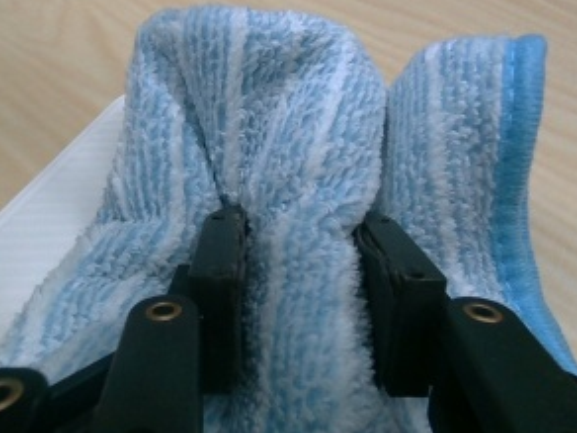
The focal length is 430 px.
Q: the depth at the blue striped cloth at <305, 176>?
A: About 9.3 centimeters
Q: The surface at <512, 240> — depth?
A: About 10.0 centimeters
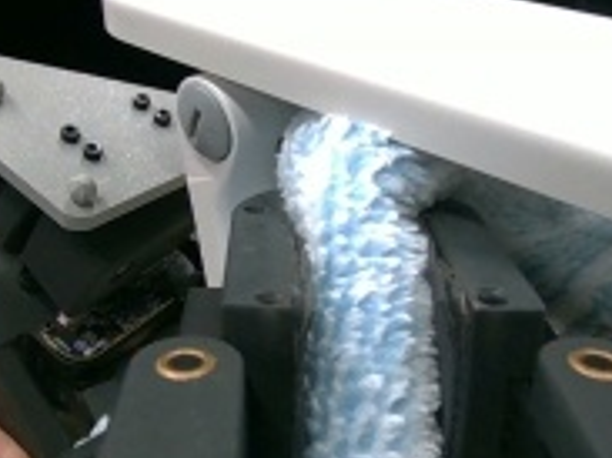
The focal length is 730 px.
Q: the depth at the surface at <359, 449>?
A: About 8.2 centimeters
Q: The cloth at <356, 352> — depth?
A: About 8.6 centimeters
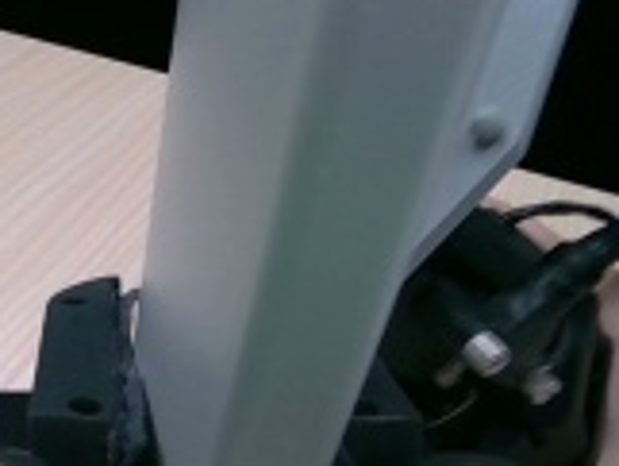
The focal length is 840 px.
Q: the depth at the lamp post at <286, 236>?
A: About 5.5 centimeters
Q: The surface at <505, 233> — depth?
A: About 17.7 centimeters
